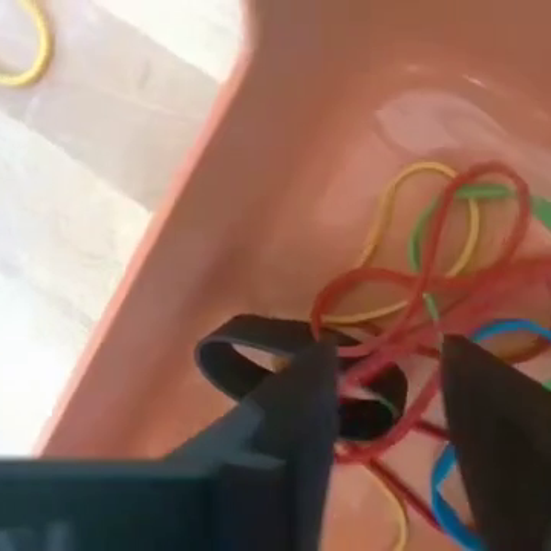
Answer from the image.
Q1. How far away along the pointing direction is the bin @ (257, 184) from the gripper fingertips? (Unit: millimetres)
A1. 38 mm

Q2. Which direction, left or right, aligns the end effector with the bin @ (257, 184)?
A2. Left

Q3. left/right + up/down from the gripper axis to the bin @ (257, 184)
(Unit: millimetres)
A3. Left: 34 mm, up: 31 mm

